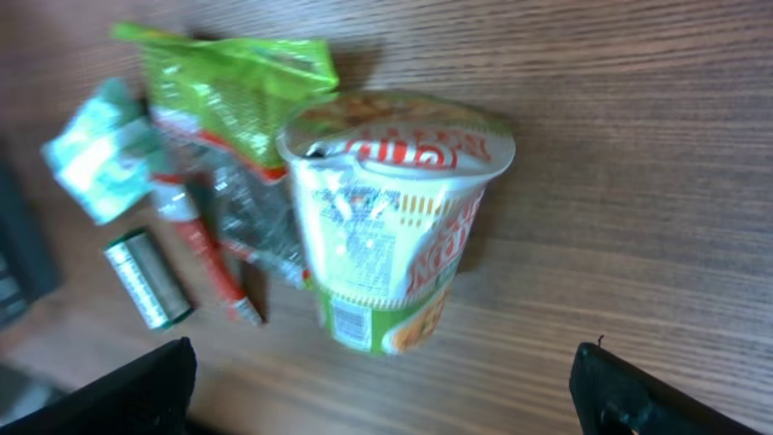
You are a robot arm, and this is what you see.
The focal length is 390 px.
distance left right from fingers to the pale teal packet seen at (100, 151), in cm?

left: 21.1 centimeters

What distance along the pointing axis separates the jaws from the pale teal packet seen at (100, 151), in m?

0.209 meters

